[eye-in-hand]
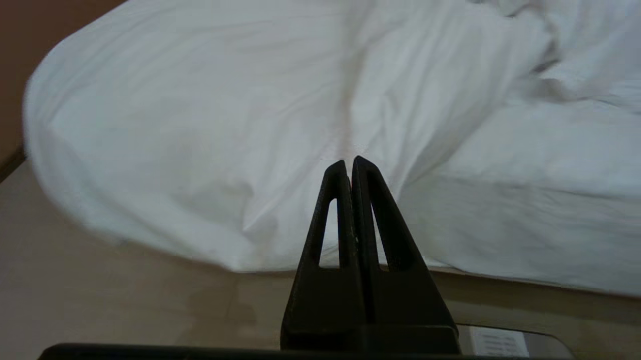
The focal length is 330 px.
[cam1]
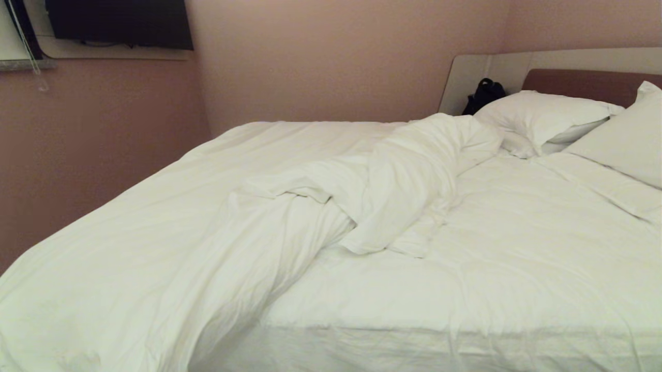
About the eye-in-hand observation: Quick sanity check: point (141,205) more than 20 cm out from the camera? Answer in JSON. {"result": true}
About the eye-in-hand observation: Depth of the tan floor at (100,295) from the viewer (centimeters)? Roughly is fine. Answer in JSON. {"result_cm": 87}
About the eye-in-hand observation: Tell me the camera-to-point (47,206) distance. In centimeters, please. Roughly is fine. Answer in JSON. {"result_cm": 104}
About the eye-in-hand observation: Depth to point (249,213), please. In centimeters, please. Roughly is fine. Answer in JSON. {"result_cm": 40}
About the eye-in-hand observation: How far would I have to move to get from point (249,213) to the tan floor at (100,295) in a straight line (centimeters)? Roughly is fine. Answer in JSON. {"result_cm": 74}
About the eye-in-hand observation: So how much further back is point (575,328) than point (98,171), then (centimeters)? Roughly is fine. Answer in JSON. {"result_cm": 39}
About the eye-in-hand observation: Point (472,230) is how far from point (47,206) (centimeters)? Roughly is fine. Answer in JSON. {"result_cm": 123}
